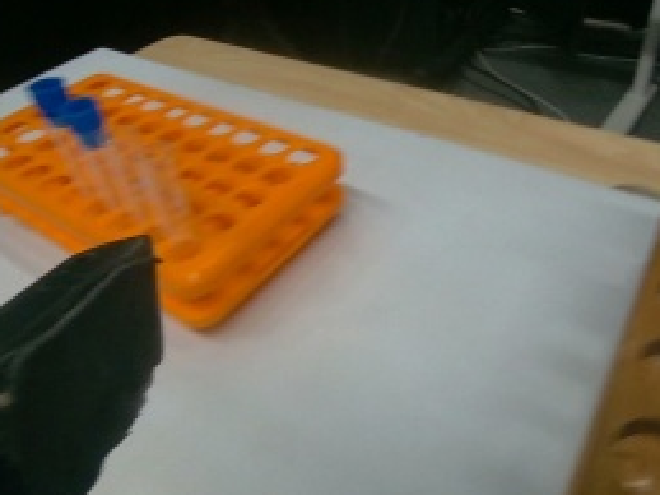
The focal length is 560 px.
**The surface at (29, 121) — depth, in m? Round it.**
That's 0.40 meters.

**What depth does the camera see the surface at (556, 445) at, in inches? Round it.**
Depth: 9 inches.

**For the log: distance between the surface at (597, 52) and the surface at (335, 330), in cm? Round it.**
~189 centimeters

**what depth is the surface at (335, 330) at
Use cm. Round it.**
Roughly 28 centimeters.

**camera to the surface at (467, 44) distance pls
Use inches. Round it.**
I'd estimate 71 inches.

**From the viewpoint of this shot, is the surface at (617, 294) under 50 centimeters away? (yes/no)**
yes

